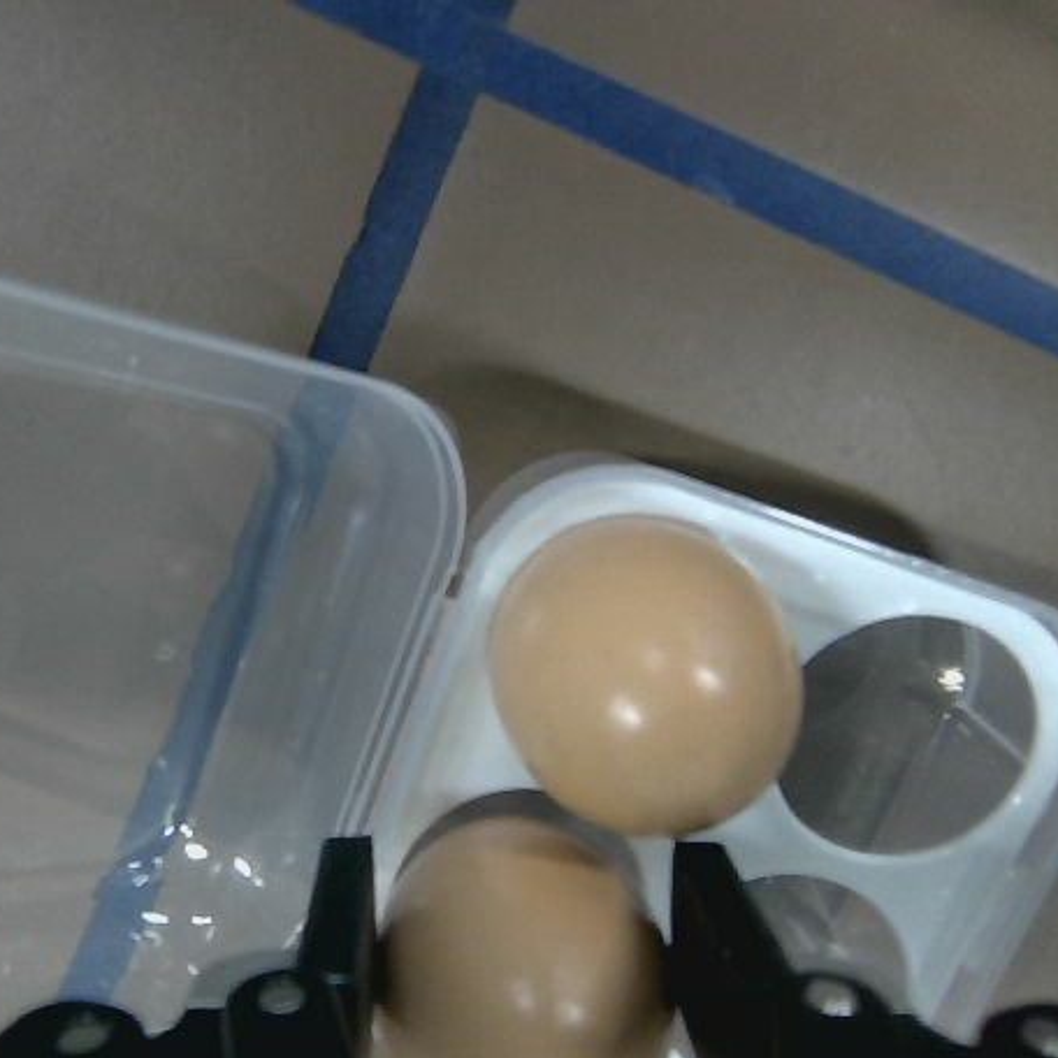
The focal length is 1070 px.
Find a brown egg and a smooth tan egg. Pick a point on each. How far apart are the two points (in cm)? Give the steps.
Brown egg: pixel (527, 1003), depth ≈ 12.8 cm
Smooth tan egg: pixel (646, 671), depth ≈ 12.9 cm
Difference in the image plane ≈ 4.2 cm
Depth difference = 12.9 − 12.8 = 0.1 cm
Total distance = √(difference in the image plane² + depth difference²) = √(4.2² + 0.1²) = 4.2 cm
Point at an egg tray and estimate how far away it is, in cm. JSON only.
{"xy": [924, 922], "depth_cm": 18.3}
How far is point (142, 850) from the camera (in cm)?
19.9
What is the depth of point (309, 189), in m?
0.174
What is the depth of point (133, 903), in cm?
20.2
